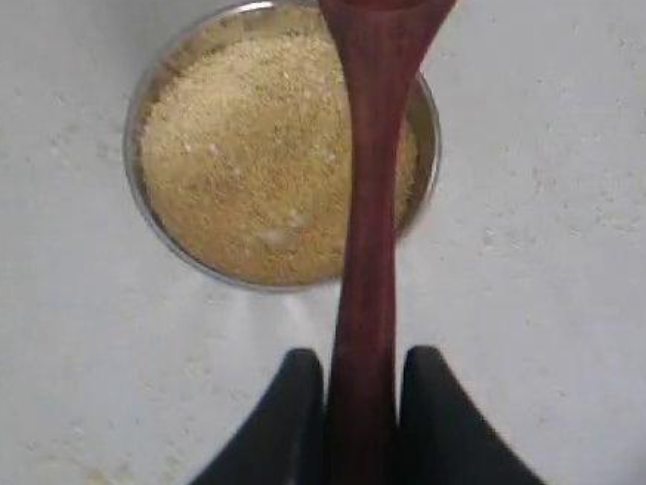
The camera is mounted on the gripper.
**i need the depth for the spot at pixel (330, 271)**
The depth is 32.3 cm.

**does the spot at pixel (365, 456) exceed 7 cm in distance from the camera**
Yep

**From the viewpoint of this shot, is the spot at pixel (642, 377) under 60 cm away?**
Yep

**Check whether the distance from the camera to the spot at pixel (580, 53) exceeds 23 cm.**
Yep

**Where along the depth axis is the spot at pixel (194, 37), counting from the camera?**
Roughly 33.5 cm from the viewpoint.

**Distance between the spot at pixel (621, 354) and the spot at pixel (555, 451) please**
6.0 cm or so.

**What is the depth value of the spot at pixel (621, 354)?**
The camera is 36.5 cm from the spot at pixel (621, 354).

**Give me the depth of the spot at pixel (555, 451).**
Around 35.5 cm.

